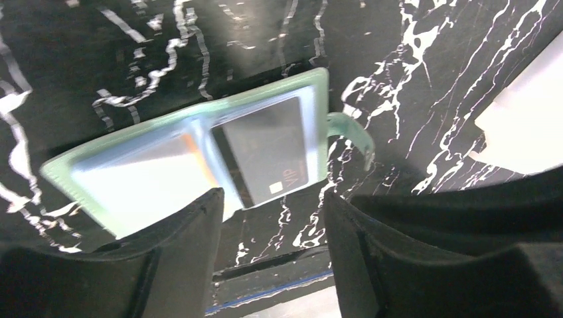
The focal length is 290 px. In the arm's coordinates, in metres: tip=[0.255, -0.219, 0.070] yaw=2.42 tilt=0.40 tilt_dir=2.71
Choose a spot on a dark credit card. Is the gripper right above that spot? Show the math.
Dark credit card: at (266, 150)
Going straight down, the gripper lands at: (248, 150)
Gap right in the picture: about 0.011 m
Gap up in the picture: about -0.004 m
Picture right, in the arm's axes = (cos(yaw), sin(yaw)) = (cos(2.42), sin(2.42)) = (-0.751, 0.661)
Picture up, in the arm's axes = (-sin(yaw), cos(yaw)) = (-0.661, -0.751)
Move = gap right * picture right + gap up * picture up = 0.011 * (-0.751, 0.661) + (-0.004) * (-0.661, -0.751) = (-0.006, 0.010) m
New position = tip + move = (0.255, -0.219) + (-0.006, 0.010) = (0.249, -0.209) m
Distance to move = sqrt((-0.006)^2 + 0.010^2) = 0.012 m
Lined up (within 0.02 m)? 0.012 < 0.02, so yes
